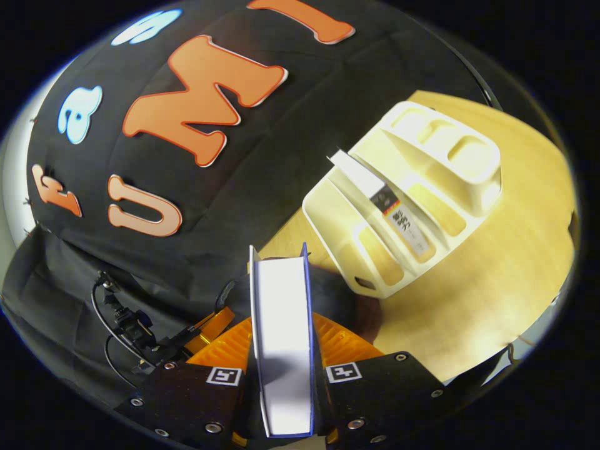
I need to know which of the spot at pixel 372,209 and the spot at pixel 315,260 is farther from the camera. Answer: Of the spot at pixel 372,209 and the spot at pixel 315,260, the one with the larger depth is the spot at pixel 315,260.
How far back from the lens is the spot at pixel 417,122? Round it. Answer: As far as I can tell, the spot at pixel 417,122 is 30 cm from the camera.
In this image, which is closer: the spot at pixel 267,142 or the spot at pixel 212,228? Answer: Comparing the spot at pixel 267,142 with the spot at pixel 212,228, the nearer to the camera is the spot at pixel 267,142.
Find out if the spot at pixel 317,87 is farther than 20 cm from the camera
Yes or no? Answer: yes
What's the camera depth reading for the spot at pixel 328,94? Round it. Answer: Measured from the camera, the spot at pixel 328,94 is 43 cm away.
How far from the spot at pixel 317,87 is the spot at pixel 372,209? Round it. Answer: A string stretched from the spot at pixel 372,209 to the spot at pixel 317,87 would measure 38 cm.
